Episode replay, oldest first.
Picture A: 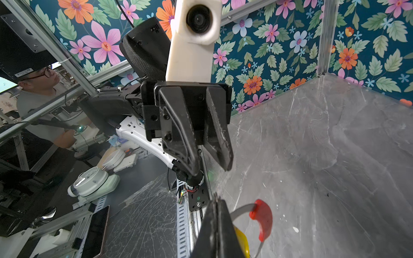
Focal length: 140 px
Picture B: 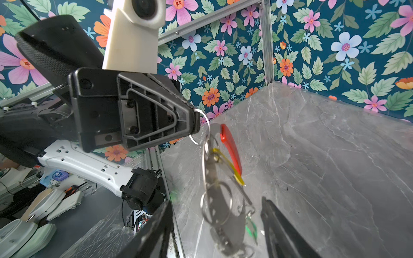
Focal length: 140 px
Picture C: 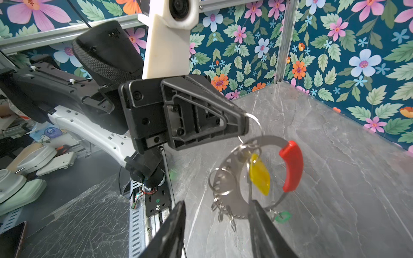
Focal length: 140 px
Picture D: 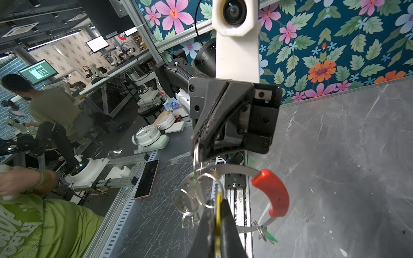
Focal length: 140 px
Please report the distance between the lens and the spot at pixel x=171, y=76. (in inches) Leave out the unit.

14.6

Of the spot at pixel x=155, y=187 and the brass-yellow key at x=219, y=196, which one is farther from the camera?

spot at pixel x=155, y=187

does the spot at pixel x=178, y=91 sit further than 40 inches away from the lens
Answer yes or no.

no

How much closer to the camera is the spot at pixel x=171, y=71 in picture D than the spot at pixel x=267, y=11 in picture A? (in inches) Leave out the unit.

8.9

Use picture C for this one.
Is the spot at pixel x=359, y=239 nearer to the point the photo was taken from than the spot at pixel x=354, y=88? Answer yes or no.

yes

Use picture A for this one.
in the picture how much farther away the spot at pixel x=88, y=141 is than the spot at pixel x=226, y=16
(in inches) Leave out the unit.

19.6

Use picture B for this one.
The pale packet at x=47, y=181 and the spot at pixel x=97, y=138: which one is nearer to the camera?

spot at pixel x=97, y=138

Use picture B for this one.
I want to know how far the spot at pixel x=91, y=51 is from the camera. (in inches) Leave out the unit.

6.7

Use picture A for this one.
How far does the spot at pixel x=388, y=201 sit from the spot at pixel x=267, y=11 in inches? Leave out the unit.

26.6

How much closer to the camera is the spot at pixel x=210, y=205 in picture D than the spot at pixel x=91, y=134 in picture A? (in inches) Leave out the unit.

37.8

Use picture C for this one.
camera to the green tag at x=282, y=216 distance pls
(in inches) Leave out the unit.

14.4

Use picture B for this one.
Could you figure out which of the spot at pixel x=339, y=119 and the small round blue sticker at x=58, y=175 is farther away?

small round blue sticker at x=58, y=175

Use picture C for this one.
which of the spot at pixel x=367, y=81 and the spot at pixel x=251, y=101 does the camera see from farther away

spot at pixel x=251, y=101

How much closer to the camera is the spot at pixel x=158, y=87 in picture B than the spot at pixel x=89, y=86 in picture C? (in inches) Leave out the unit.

5.3

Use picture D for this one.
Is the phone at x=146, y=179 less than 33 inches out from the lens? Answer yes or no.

yes

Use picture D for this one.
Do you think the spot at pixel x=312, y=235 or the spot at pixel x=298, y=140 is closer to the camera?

spot at pixel x=312, y=235

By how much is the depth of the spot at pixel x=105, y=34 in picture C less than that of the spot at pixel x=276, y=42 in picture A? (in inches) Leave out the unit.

19.8

